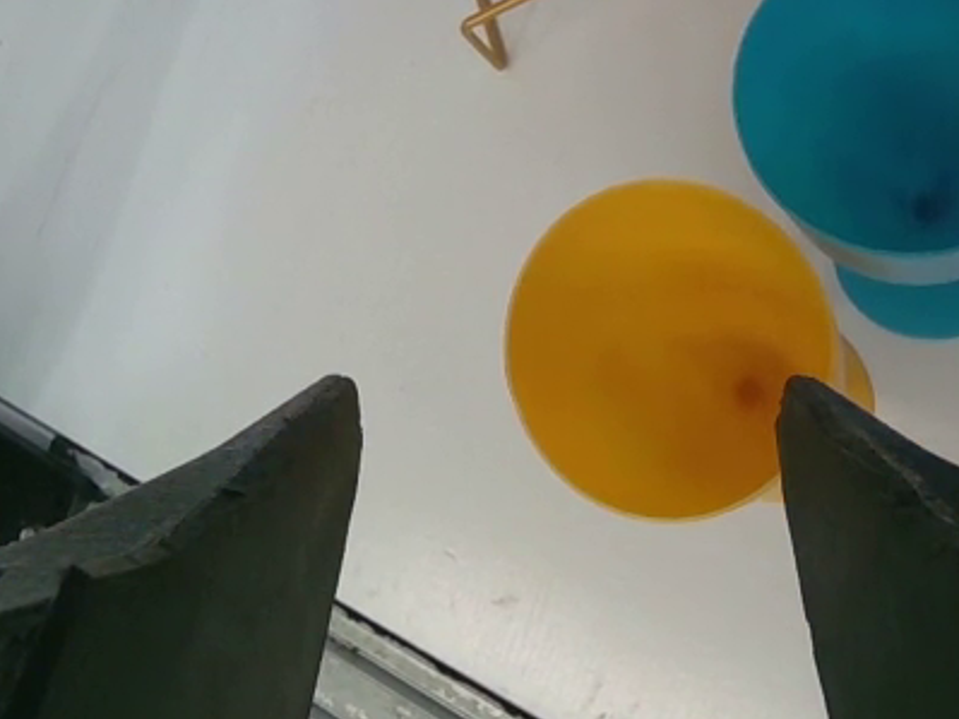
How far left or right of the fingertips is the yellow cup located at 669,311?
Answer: 3.1 centimeters to the right
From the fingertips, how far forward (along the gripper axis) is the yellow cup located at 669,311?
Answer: 9.3 centimeters
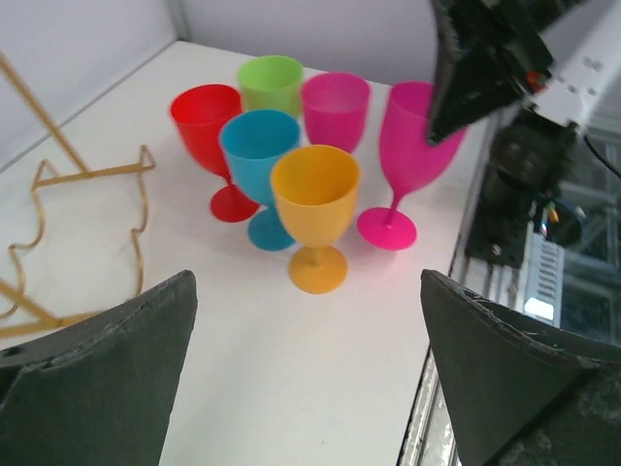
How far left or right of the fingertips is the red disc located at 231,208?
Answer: 11.5 centimeters to the left
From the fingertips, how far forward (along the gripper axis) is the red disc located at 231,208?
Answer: 29.8 centimeters
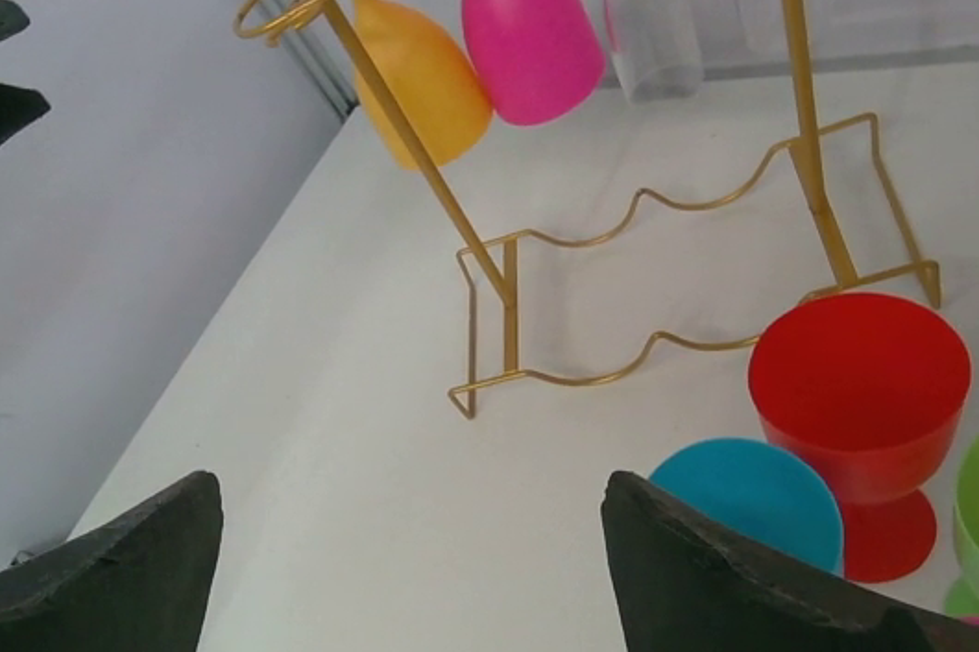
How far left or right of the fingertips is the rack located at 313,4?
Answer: 5.3 centimeters to the left
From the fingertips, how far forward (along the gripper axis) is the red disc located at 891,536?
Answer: 11.6 centimeters
